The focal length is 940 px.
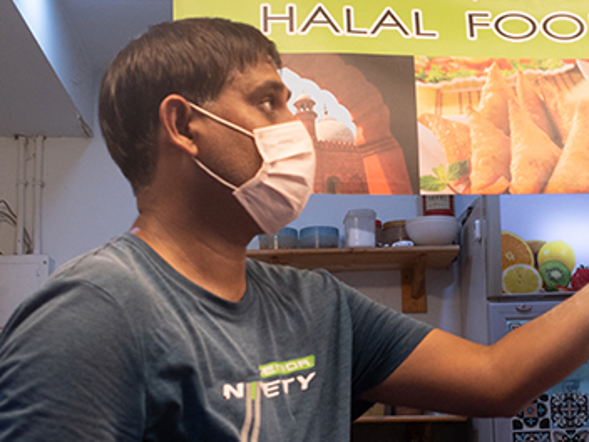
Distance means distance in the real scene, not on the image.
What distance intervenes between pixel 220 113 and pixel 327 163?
67cm

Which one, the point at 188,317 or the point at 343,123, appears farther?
the point at 343,123

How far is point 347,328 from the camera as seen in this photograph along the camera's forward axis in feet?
4.08

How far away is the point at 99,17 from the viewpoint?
372 centimetres

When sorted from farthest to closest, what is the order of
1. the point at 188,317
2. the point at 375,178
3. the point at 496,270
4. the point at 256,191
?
the point at 496,270, the point at 375,178, the point at 256,191, the point at 188,317

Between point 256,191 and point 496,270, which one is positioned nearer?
point 256,191

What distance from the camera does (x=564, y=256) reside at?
3.39 meters

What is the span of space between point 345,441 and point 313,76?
0.93 m

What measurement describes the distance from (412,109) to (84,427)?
1.20 m

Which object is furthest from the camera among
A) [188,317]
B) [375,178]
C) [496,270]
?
[496,270]

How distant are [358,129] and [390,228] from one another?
2.02 metres

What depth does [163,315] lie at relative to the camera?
100 cm

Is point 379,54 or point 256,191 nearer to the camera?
point 256,191

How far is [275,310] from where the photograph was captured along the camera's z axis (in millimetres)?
1168

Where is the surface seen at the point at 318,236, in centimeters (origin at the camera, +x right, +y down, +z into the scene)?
(10, 7, 378)

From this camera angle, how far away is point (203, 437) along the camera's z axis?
0.96m

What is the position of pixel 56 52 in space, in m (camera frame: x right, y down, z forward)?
(-0.82, -0.58, 3.45)

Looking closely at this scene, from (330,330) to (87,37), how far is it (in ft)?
9.49

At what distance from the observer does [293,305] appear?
3.95 feet

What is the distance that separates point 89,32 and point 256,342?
2965 millimetres

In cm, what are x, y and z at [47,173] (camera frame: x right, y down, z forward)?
(-102, -19, 410)

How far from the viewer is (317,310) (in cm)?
122

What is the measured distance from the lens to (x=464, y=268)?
378 centimetres
